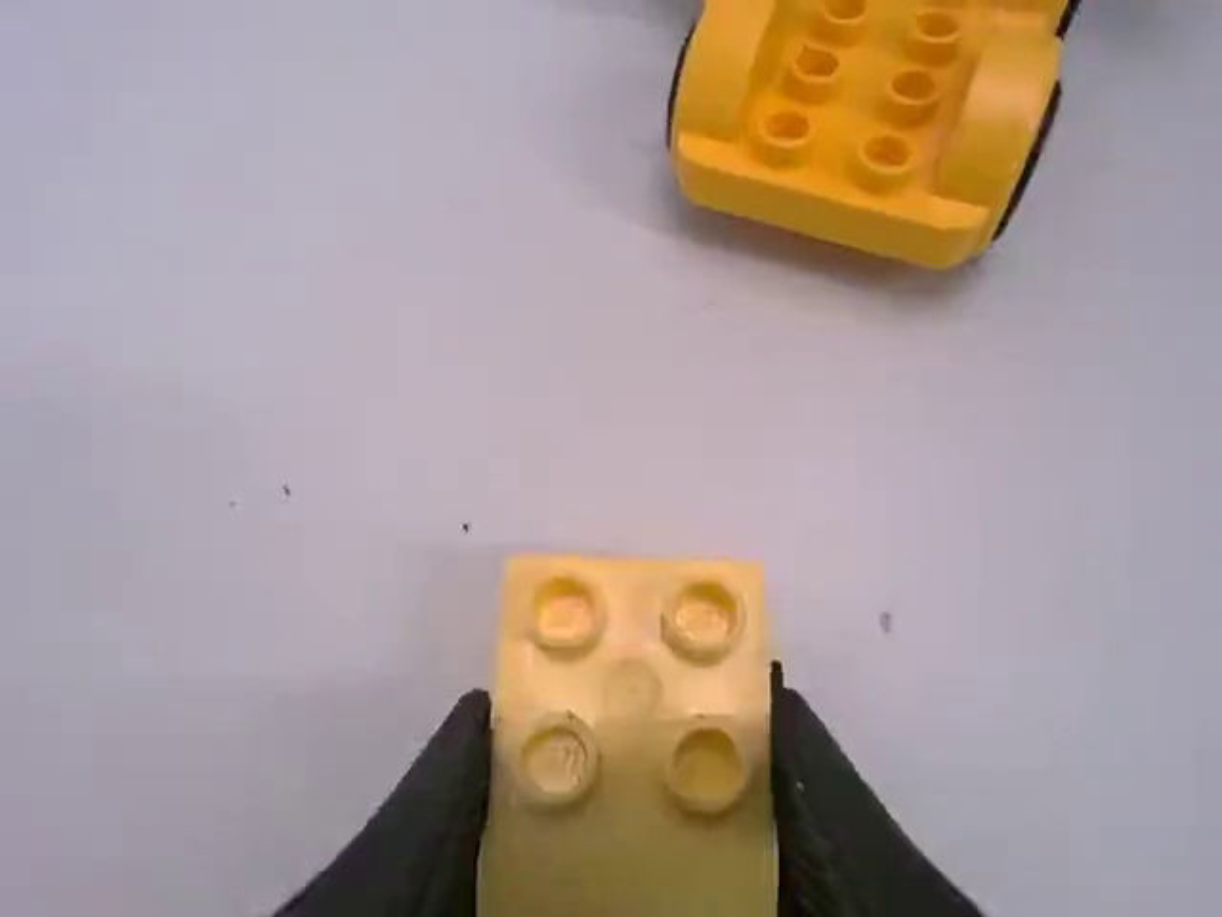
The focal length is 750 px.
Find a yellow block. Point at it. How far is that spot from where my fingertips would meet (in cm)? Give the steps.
Where the fingertips would meet: pixel (631, 736), depth: about 9.5 cm
Yellow block: pixel (631, 807), depth: about 8.1 cm
Forward = object depth - fingertip depth = 8.1 - 9.5 = -1.4 cm
Right of the fingertips: about 0.0 cm
Down from the fingertips: about 0.3 cm
Straight-line distance = sqrt(forward^2 + right^2 + down^2) = sqrt((-1.4)^2 + 0.0^2 + 0.3^2) = 1.4 cm
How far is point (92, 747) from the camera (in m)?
0.108
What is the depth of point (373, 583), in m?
0.116
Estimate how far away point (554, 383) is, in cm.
13.0
